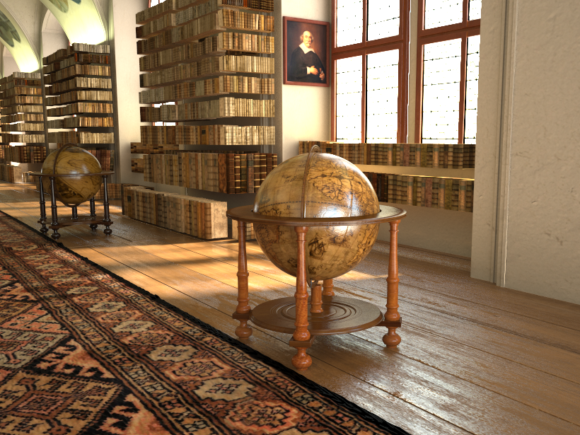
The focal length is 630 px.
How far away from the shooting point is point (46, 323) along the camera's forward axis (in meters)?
5.08

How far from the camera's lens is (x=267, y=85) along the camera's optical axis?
9.56 meters

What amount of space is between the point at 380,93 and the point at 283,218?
5628 millimetres

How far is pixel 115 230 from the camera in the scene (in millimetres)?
10584

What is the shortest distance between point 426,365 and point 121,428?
1.99m

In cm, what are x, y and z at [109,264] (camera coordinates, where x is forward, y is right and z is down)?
(765, -217, 57)

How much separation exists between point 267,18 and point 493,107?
4310 mm

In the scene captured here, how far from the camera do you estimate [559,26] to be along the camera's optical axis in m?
5.59

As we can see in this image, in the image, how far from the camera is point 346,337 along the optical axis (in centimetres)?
471

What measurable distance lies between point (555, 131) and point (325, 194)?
2.81 metres

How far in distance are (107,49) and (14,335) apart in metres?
12.6

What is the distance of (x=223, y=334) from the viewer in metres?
4.74

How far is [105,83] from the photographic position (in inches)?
632

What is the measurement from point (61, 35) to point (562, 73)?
20.9 meters

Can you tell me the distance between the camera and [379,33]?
9.06 m

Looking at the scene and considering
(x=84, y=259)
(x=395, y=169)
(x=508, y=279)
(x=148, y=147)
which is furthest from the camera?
(x=148, y=147)

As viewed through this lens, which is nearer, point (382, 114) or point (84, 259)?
point (84, 259)

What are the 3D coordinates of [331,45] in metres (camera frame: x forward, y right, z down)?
(9.99, 0.66, -2.71)

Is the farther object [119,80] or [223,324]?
[119,80]

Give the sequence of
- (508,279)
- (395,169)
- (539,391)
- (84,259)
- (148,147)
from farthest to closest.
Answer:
1. (148,147)
2. (395,169)
3. (84,259)
4. (508,279)
5. (539,391)

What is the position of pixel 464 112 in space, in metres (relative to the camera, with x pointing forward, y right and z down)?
(7.83, 2.19, -1.31)

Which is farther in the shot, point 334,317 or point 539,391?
point 334,317

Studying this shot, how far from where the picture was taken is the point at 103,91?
16.0m
